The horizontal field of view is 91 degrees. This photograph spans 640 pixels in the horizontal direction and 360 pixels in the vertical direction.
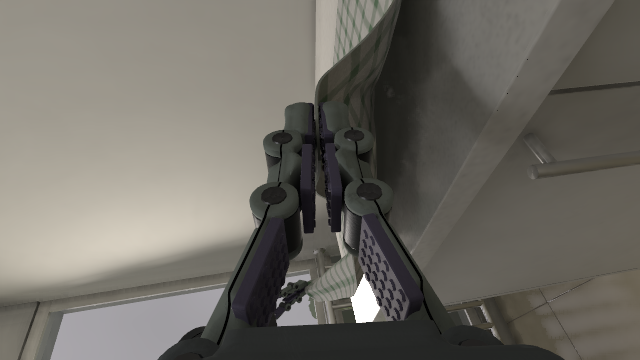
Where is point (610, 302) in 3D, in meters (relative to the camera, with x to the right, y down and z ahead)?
(0.977, 0.412, 1.064)

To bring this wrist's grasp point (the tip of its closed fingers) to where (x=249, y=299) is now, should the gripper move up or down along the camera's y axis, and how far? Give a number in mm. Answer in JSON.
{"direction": "down", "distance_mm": 43}

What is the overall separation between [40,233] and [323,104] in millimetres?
1517

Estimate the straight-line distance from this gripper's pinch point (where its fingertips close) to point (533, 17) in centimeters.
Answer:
12.1

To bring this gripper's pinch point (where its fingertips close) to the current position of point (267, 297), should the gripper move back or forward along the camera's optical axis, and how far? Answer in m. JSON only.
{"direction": "back", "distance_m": 0.055}

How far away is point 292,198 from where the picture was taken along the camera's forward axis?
0.309 feet

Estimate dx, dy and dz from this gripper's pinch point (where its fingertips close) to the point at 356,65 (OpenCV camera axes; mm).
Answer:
(22, -49, 42)

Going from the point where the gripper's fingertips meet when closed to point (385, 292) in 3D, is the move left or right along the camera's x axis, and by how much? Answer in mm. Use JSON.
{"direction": "right", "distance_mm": 18}

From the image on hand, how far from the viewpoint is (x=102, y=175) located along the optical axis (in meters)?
1.021

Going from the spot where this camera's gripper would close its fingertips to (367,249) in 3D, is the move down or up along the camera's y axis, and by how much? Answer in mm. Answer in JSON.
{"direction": "down", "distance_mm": 36}

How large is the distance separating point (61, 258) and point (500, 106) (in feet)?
5.689

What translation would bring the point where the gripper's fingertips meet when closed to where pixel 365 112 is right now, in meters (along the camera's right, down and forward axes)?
(0.038, -0.039, 0.122)

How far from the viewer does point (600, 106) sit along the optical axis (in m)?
0.263

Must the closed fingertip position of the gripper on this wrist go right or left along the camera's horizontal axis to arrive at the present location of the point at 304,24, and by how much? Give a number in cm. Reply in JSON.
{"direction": "left", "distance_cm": 3.6}

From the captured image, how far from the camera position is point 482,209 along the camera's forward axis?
0.377m

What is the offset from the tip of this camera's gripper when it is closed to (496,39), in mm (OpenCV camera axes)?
(100, -62, 38)

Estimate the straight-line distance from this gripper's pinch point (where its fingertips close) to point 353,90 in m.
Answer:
0.097

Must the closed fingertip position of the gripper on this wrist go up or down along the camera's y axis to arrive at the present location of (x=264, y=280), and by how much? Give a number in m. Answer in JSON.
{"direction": "down", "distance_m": 0.042}

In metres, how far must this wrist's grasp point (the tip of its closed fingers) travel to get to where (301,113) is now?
0.014

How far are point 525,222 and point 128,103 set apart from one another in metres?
0.921
